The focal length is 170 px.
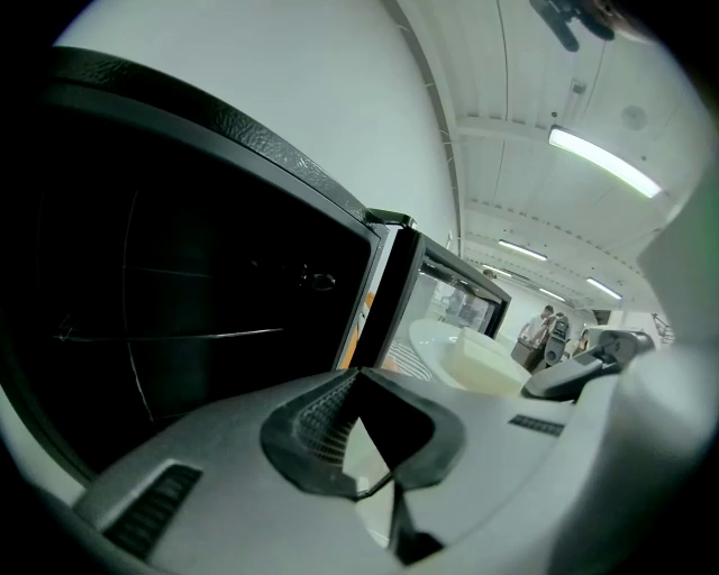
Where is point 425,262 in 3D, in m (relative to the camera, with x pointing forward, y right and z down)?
(0.231, 0.094, -0.035)

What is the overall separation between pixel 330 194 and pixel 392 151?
3.686ft

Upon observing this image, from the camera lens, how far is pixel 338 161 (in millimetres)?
647

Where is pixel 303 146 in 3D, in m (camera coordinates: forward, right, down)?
(0.500, -0.202, -0.515)

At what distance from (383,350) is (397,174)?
48.07 inches

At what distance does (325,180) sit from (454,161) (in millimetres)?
2713

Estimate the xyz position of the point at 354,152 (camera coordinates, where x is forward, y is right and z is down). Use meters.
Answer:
(0.691, -0.023, -0.651)

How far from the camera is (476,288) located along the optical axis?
0.970ft

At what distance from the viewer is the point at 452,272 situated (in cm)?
25.2

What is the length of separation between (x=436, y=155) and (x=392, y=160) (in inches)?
41.05

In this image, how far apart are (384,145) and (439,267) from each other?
1.007m

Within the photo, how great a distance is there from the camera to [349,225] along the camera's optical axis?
184mm

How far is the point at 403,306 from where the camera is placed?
0.704 ft

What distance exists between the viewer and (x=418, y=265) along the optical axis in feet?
0.686

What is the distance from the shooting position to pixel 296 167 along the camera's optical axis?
0.361ft

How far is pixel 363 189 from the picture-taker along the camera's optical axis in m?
0.842

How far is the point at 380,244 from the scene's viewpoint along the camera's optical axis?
243 mm
